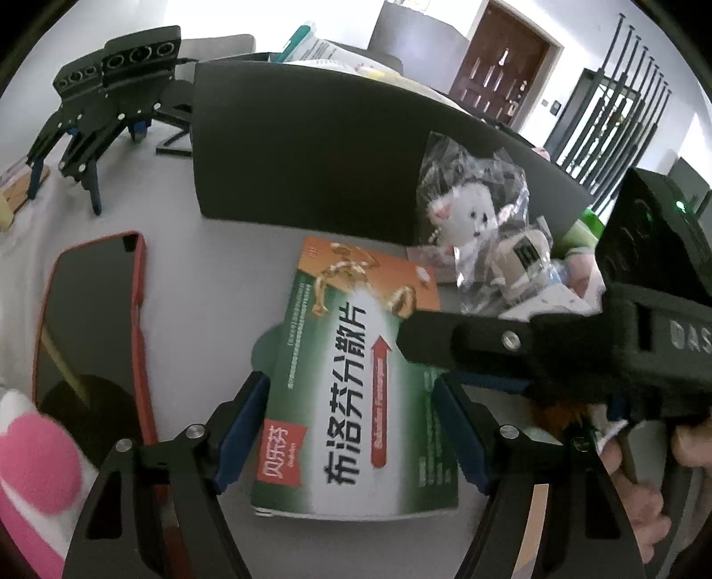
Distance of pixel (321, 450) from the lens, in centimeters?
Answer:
8.9 cm.
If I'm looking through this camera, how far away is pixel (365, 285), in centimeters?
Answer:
14.3 cm.
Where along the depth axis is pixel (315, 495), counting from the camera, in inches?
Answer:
3.0 in.
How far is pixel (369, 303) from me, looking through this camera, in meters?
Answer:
0.136 m.
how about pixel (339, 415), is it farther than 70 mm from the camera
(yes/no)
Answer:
Yes.
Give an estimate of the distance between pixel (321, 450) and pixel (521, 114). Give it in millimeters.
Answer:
3306 mm.
